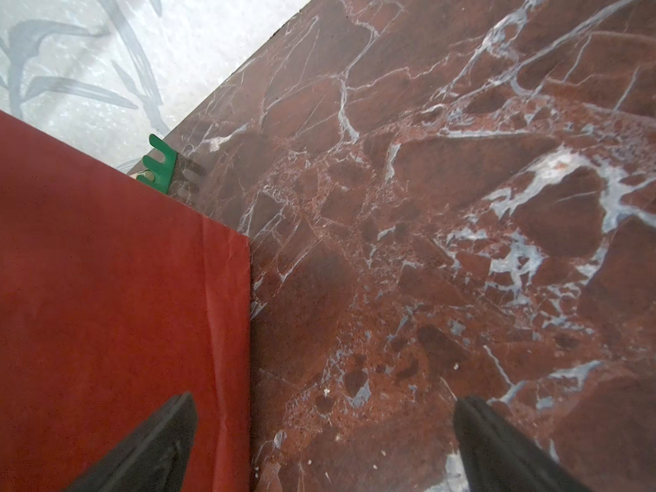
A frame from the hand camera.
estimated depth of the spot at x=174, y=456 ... 8.2 cm
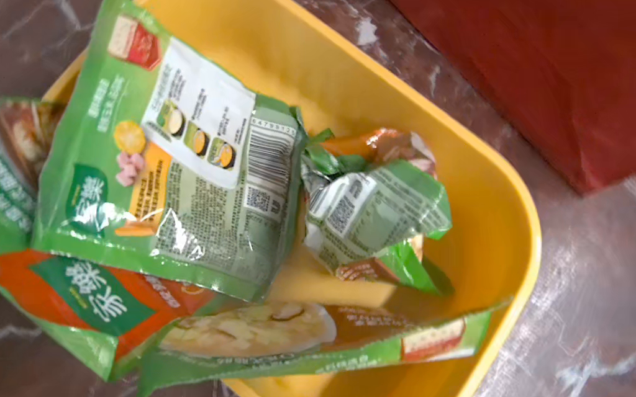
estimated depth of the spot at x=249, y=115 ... 26.2 cm
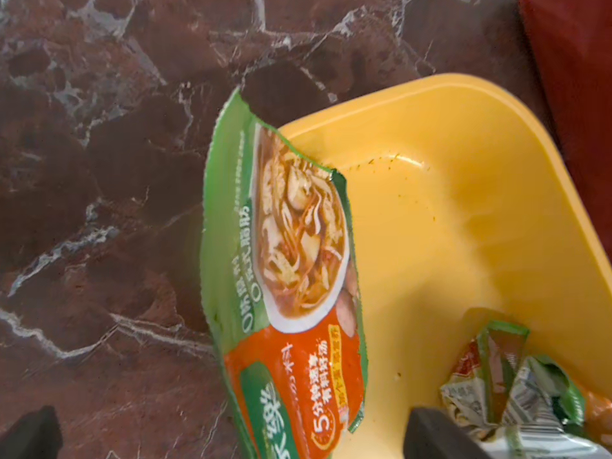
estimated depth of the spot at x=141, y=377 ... 20.0 cm
